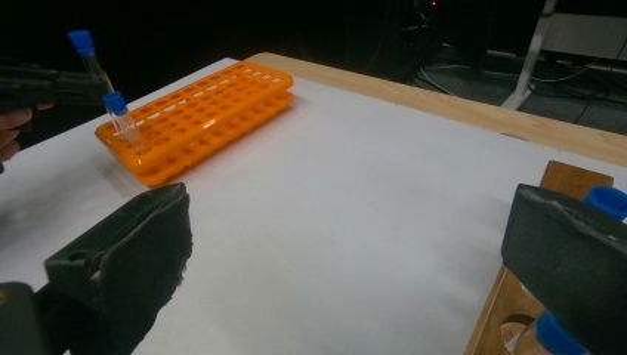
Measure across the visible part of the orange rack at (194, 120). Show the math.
Real span ≈ 24.2 cm
Edge pixels: (120, 160), (289, 75)
Apparent span = √((289 - 120)² + (160 - 75)²) = 189 px
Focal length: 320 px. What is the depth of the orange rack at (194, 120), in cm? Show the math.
Distance from the camera = focal length · real span / apparent span = 320 · 24.2 / 189 = 41.0 cm
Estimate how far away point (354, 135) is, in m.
0.414
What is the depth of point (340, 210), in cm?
32.0
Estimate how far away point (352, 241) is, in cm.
29.0
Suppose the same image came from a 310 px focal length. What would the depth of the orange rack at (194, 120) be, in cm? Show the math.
Distance from the camera = focal length · real span / apparent span = 310 · 24.2 / 189 = 39.7 cm
